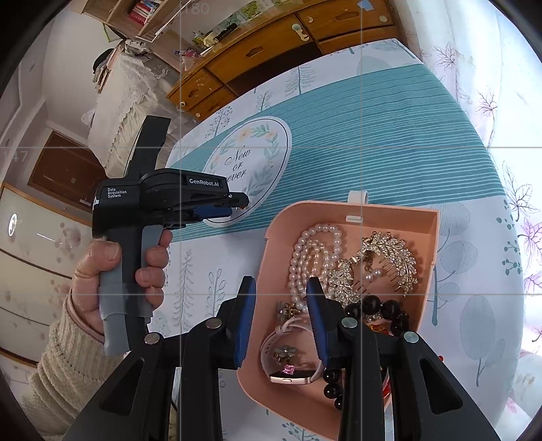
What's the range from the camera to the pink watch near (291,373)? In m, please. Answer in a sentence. I'd say 0.15 m.
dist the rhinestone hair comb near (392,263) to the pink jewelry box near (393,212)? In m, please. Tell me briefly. Somewhere around 0.04 m.
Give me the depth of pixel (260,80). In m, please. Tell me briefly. Close to 0.79 m.
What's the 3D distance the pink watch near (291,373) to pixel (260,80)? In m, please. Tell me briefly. About 1.07 m.
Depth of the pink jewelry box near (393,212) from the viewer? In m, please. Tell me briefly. About 0.13 m from the camera.
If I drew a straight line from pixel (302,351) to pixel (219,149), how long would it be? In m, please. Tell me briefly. approx 0.37 m
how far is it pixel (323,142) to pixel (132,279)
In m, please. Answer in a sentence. It comes to 0.25 m.
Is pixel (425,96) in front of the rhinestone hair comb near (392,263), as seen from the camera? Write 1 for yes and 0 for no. 0
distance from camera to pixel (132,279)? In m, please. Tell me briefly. Depth: 0.13 m.
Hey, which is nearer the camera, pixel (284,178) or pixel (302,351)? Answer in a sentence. Pixel (302,351) is nearer the lens.
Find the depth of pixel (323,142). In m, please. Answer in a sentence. It's 0.24 m away.
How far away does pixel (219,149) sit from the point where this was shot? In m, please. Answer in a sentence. It's about 0.37 m away.
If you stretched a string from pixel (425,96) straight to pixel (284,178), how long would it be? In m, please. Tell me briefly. 0.22 m
